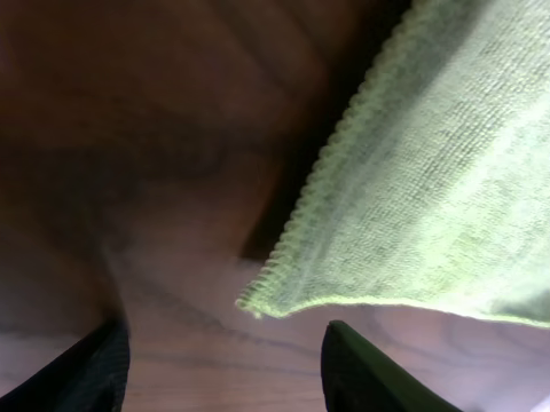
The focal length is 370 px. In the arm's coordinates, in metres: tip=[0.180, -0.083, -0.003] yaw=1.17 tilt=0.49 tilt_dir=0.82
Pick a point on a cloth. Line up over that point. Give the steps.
Cloth: pixel (437, 224)
Spot straight below the gripper: (197, 302)
Error right in the image: about 0.092 m
Error up in the image: about 0.000 m
Image right, in the arm's axes = (cos(yaw), sin(yaw)) = (cos(1.17), sin(1.17)) = (0.390, 0.921)
Image up, in the arm's axes = (-sin(yaw), cos(yaw)) = (-0.921, 0.390)
Move = error right * image right + error up * image up = 0.092 * (0.390, 0.921) + 0.000 * (-0.921, 0.390) = (0.036, 0.085) m
Target = tip + move = (0.180, -0.083) + (0.036, 0.085) = (0.216, 0.002) m
Length of the move = sqrt(0.036^2 + 0.085^2) = 0.092 m
Lined up to begin with (within 0.02 m)? 0.092 >= 0.02, so no
